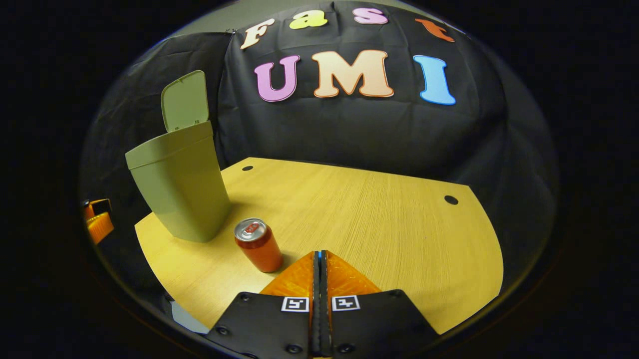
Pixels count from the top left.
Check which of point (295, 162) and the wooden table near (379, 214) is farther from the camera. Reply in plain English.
Point (295, 162), by depth.
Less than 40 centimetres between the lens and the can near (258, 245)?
Yep.
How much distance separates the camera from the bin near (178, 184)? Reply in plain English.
Looks like 22.6 centimetres.
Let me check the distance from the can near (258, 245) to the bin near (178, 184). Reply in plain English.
It's about 20.7 centimetres.
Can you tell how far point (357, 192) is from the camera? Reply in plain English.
The depth is 46.9 centimetres.
